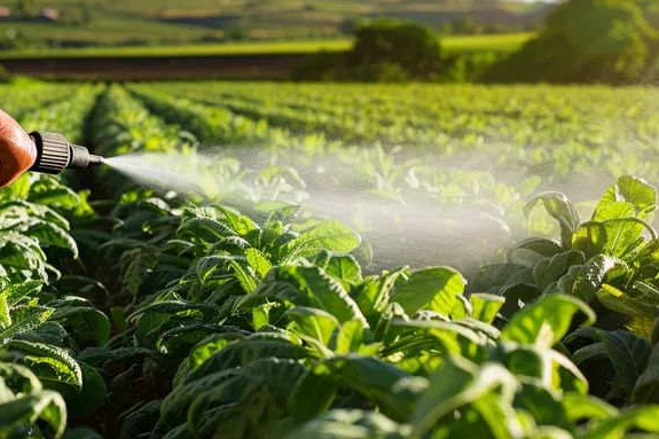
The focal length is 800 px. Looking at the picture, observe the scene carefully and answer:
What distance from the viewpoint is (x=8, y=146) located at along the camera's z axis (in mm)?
2829

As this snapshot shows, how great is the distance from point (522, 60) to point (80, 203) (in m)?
71.6

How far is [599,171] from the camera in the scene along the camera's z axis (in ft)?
16.8

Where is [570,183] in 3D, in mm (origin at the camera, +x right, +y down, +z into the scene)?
(1487, -220, 4933)

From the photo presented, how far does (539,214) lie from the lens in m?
3.45

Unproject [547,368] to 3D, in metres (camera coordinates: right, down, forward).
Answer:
(0.40, 0.27, 1.46)

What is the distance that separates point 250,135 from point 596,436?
7677 millimetres

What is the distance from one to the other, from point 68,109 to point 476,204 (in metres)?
14.4

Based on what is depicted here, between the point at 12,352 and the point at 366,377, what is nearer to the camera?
the point at 366,377

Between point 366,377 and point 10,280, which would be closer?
point 366,377

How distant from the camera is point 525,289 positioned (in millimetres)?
2751

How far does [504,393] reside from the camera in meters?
1.26

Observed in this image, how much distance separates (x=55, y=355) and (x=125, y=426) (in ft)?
1.67

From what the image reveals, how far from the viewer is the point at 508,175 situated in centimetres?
568

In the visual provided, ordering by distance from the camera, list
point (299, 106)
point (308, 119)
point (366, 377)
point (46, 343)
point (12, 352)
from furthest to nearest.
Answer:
point (299, 106), point (308, 119), point (46, 343), point (12, 352), point (366, 377)

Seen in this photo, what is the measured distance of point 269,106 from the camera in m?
16.1

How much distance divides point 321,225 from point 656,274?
1130 millimetres

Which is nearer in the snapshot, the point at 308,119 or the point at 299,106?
the point at 308,119

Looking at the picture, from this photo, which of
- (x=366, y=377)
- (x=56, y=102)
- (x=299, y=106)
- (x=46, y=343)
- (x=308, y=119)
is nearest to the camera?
(x=366, y=377)

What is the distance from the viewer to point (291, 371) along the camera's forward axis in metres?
1.74

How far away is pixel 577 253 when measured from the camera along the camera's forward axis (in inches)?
105

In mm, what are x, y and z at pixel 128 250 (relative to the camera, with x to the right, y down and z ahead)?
(-1221, 187, 4893)

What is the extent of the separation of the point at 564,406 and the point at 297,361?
0.63 metres
